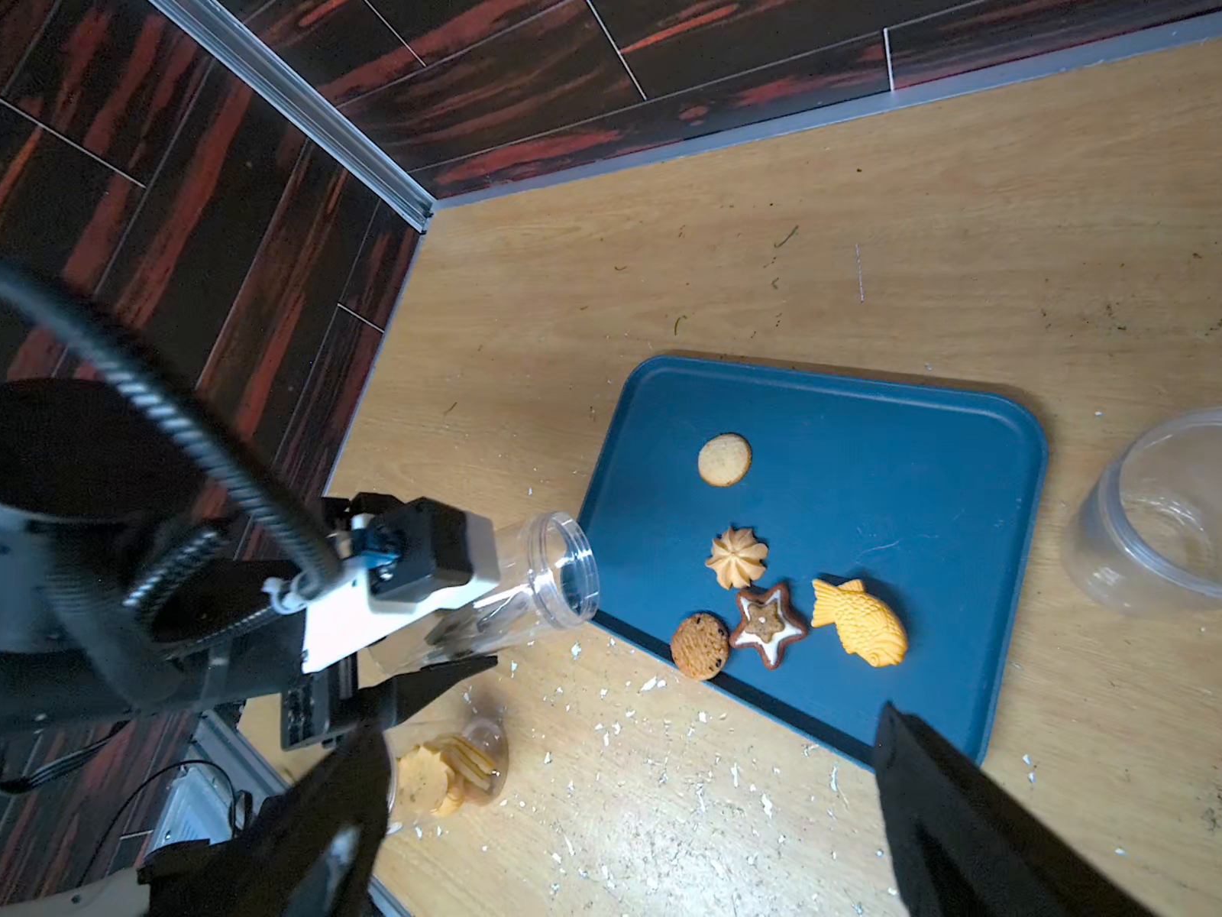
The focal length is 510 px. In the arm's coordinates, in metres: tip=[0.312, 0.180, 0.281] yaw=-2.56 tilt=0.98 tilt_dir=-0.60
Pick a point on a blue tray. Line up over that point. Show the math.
Blue tray: pixel (890, 488)
Spot straight below the gripper: (853, 713)
Offset right in the image ≈ 0.043 m
Offset up in the image ≈ 0.125 m
Image right, in the arm's axes = (cos(yaw), sin(yaw)) = (cos(-2.56), sin(-2.56)) = (-0.836, -0.549)
Image up, in the arm's axes = (-sin(yaw), cos(yaw)) = (0.549, -0.836)
Move = offset right × image right + offset up × image up = 0.043 × (-0.836, -0.549) + 0.125 × (0.549, -0.836) = (0.033, -0.128) m
Goal = tip + move = (0.312, 0.180) + (0.033, -0.128) = (0.345, 0.052) m
Distance to move = √(0.033² + (-0.128)²) = 0.132 m
Lined up already (within 0.02 m)? 0.132 ≥ 0.02, so no
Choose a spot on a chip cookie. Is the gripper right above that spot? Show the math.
Chip cookie: pixel (702, 638)
Spot straight below the gripper: (853, 713)
Offset right in the image ≈ -0.090 m
Offset up in the image ≈ 0.042 m
Image right, in the arm's axes = (cos(yaw), sin(yaw)) = (cos(-2.56), sin(-2.56)) = (-0.836, -0.549)
Image up, in the arm's axes = (-sin(yaw), cos(yaw)) = (0.549, -0.836)
Move = offset right × image right + offset up × image up = -0.090 × (-0.836, -0.549) + 0.042 × (0.549, -0.836) = (0.098, 0.014) m
Goal = tip + move = (0.312, 0.180) + (0.098, 0.014) = (0.410, 0.194) m
Distance to move = √(0.098² + 0.014²) = 0.099 m
Lined up (within 0.02 m)? 0.099 ≥ 0.02, so no
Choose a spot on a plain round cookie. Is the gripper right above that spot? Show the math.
Plain round cookie: pixel (727, 450)
Spot straight below the gripper: (853, 713)
Offset right in the image ≈ -0.063 m
Offset up in the image ≈ 0.170 m
Image right, in the arm's axes = (cos(yaw), sin(yaw)) = (cos(-2.56), sin(-2.56)) = (-0.836, -0.549)
Image up, in the arm's axes = (-sin(yaw), cos(yaw)) = (0.549, -0.836)
Move = offset right × image right + offset up × image up = -0.063 × (-0.836, -0.549) + 0.170 × (0.549, -0.836) = (0.146, -0.108) m
Goal = tip + move = (0.312, 0.180) + (0.146, -0.108) = (0.458, 0.072) m
Distance to move = √(0.146² + (-0.108)²) = 0.182 m
Lined up (within 0.02 m)? 0.182 ≥ 0.02, so no
